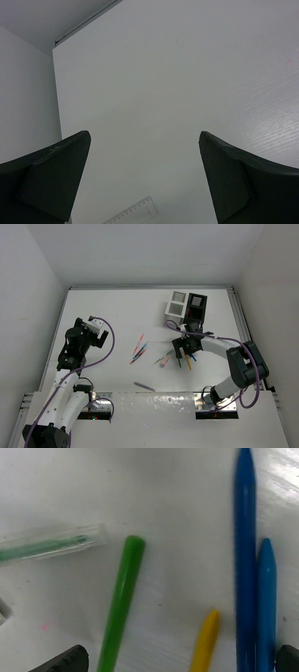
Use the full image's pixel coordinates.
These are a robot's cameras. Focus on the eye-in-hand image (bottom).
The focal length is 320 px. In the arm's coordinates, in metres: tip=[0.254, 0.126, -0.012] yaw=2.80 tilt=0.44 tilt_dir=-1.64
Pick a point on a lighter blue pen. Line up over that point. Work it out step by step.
Lighter blue pen: at (265, 650)
Spot straight below the gripper: (182, 648)
Error right in the picture ≈ 0.038 m
Error up in the picture ≈ 0.003 m
Picture right, in the arm's axes = (cos(yaw), sin(yaw)) = (cos(2.80), sin(2.80)) = (-0.942, 0.335)
Picture up, in the arm's axes = (-sin(yaw), cos(yaw)) = (-0.335, -0.942)
Move = error right × picture right + error up × picture up = 0.038 × (-0.942, 0.335) + 0.003 × (-0.335, -0.942) = (-0.037, 0.010) m
New position = tip + move = (0.254, 0.126) + (-0.037, 0.010) = (0.217, 0.136) m
Length of the move = √((-0.037)² + 0.010²) = 0.038 m
Lined up already (within 0.02 m)? 0.038 ≥ 0.02, so no
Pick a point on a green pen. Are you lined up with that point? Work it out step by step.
Green pen: at (116, 629)
Spot straight below the gripper: (182, 648)
Error right in the picture ≈ -0.031 m
Error up in the picture ≈ 0.009 m
Picture right, in the arm's axes = (cos(yaw), sin(yaw)) = (cos(2.80), sin(2.80)) = (-0.942, 0.335)
Picture up, in the arm's axes = (-sin(yaw), cos(yaw)) = (-0.335, -0.942)
Move = error right × picture right + error up × picture up = -0.031 × (-0.942, 0.335) + 0.009 × (-0.335, -0.942) = (0.026, -0.019) m
New position = tip + move = (0.254, 0.126) + (0.026, -0.019) = (0.280, 0.107) m
Length of the move = √(0.026² + (-0.019)²) = 0.032 m
Lined up (within 0.02 m)? 0.032 ≥ 0.02, so no
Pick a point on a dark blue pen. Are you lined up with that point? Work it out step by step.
Dark blue pen: at (245, 568)
Spot straight below the gripper: (182, 648)
Error right in the picture ≈ 0.027 m
Error up in the picture ≈ 0.041 m
Picture right, in the arm's axes = (cos(yaw), sin(yaw)) = (cos(2.80), sin(2.80)) = (-0.942, 0.335)
Picture up, in the arm's axes = (-sin(yaw), cos(yaw)) = (-0.335, -0.942)
Move = error right × picture right + error up × picture up = 0.027 × (-0.942, 0.335) + 0.041 × (-0.335, -0.942) = (-0.039, -0.030) m
New position = tip + move = (0.254, 0.126) + (-0.039, -0.030) = (0.215, 0.096) m
Length of the move = √((-0.039)² + (-0.030)²) = 0.049 m
Lined up (within 0.02 m)? 0.049 ≥ 0.02, so no
